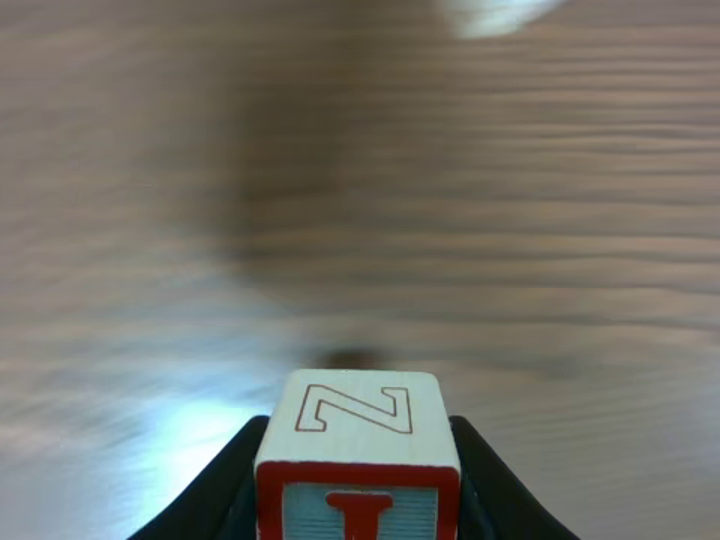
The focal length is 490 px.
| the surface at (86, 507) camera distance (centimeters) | 16.8 |
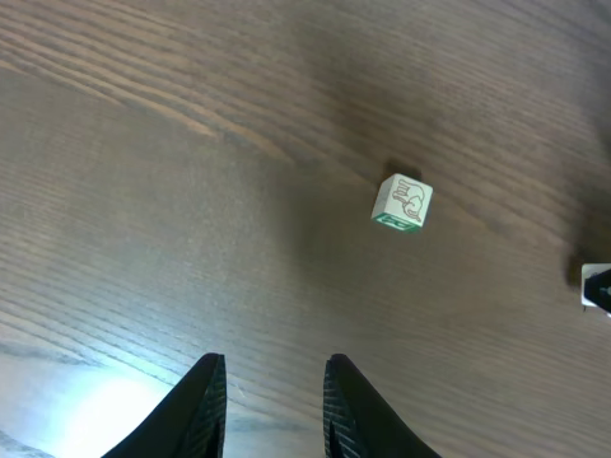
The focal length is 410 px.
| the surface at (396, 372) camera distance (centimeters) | 30.8 |
